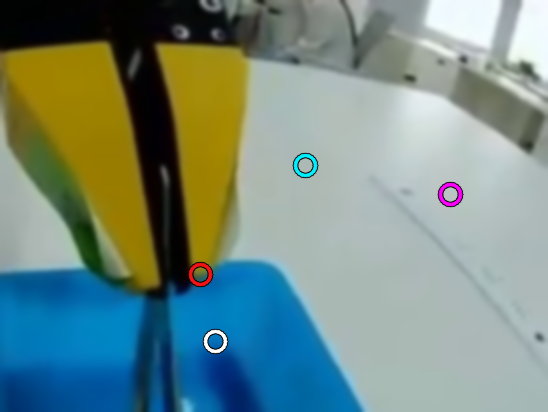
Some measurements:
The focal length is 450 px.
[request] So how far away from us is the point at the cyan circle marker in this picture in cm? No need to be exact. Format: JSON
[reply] {"answer_cm": 43}
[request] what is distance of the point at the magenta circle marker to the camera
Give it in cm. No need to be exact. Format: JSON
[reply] {"answer_cm": 49}
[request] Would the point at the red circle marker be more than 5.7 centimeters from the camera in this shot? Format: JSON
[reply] {"answer": true}
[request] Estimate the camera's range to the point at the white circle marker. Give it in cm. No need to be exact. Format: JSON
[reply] {"answer_cm": 20}
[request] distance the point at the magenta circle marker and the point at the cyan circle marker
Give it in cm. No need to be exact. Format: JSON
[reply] {"answer_cm": 18}
